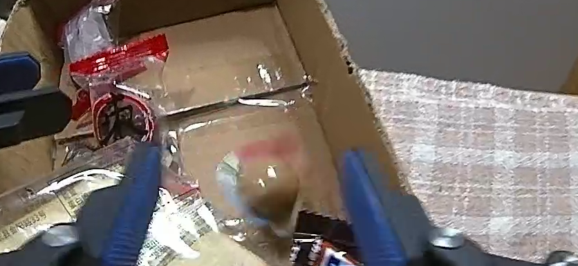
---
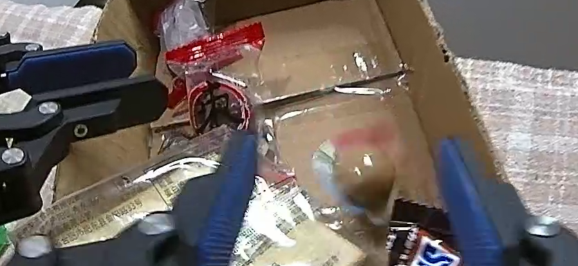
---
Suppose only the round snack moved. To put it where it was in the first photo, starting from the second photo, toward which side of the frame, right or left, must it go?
left
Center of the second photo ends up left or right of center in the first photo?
left
